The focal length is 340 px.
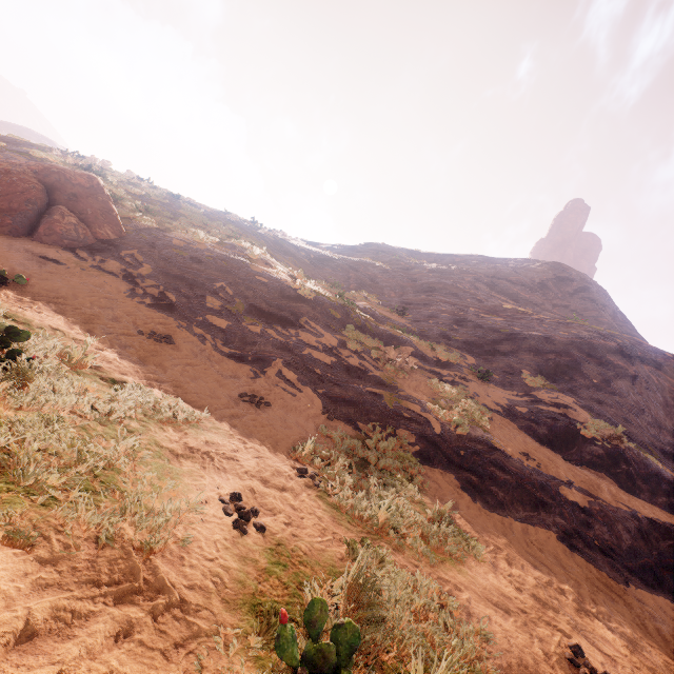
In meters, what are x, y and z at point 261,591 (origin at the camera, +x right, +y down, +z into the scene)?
(-0.54, 1.81, 2.40)

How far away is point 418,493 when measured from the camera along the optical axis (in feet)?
19.2

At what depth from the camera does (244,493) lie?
11.7ft

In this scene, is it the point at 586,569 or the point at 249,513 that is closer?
the point at 249,513

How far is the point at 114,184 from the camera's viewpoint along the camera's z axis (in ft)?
58.5

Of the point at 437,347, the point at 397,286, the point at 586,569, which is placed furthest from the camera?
the point at 397,286

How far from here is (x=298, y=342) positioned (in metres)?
9.86

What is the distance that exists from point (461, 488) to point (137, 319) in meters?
7.99

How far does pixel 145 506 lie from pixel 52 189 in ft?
39.4

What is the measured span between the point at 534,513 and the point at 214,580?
667 centimetres

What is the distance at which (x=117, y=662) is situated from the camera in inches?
61.0

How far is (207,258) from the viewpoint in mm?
12539

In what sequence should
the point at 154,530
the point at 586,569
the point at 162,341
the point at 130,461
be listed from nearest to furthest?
the point at 154,530
the point at 130,461
the point at 586,569
the point at 162,341

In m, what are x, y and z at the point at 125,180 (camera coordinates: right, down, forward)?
(-13.25, -9.81, 21.14)

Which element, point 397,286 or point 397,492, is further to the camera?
point 397,286

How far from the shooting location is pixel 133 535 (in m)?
2.31

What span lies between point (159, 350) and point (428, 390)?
23.9 ft

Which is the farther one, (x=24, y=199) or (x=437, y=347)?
(x=437, y=347)

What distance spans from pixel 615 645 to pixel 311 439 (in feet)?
15.1

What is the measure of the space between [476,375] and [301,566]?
11.9 metres

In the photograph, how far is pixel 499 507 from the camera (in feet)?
21.5

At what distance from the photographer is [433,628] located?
2705 millimetres

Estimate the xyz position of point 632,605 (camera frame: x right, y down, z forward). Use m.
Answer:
(4.69, 4.26, 5.36)
